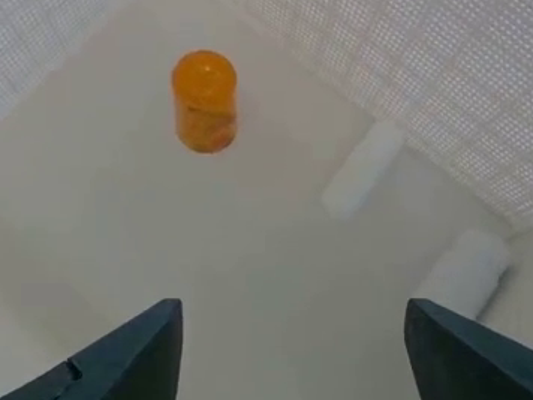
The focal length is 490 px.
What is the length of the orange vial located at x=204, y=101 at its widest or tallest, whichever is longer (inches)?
close to 2.6 in
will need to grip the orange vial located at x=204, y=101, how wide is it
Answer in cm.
Close to 3.6 cm.
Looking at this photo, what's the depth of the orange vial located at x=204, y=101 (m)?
I'd say 0.281 m.
